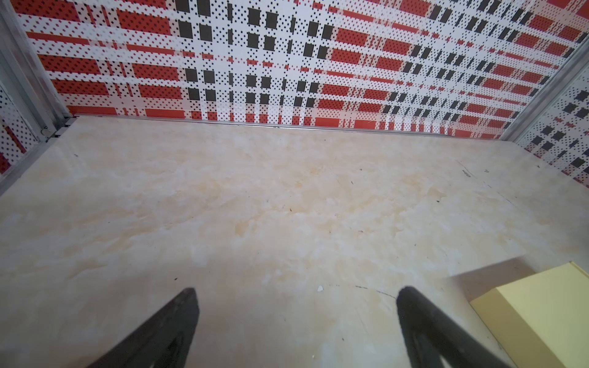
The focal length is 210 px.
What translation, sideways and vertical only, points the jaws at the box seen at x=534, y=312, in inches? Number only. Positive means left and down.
(-9.3, 4.5)
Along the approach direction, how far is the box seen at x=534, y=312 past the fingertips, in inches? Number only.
2.6
